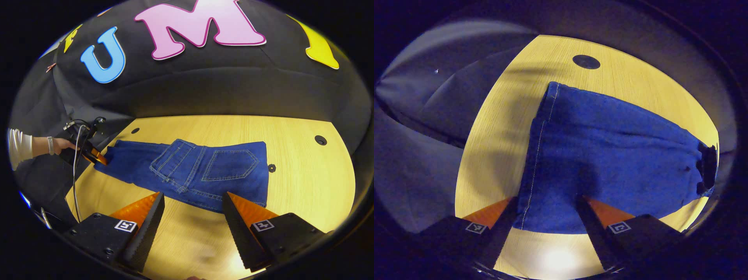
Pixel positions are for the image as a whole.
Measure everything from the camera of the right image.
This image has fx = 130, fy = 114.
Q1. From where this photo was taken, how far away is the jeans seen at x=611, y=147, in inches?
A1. 6.4 inches

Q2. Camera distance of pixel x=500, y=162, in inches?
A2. 5.8 inches

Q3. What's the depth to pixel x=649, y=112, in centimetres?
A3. 18.1 centimetres

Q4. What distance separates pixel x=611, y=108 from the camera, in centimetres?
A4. 17.4 centimetres

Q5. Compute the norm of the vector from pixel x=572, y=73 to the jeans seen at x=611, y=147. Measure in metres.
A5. 0.157 metres

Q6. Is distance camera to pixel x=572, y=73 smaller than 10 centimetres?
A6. nope

